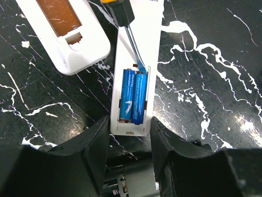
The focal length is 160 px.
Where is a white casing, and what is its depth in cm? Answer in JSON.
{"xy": [88, 45], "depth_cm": 12.5}
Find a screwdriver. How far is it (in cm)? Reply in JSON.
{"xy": [122, 12], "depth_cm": 9.9}
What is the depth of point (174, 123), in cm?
16.4
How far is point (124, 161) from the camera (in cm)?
15.9
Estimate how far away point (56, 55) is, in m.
0.12
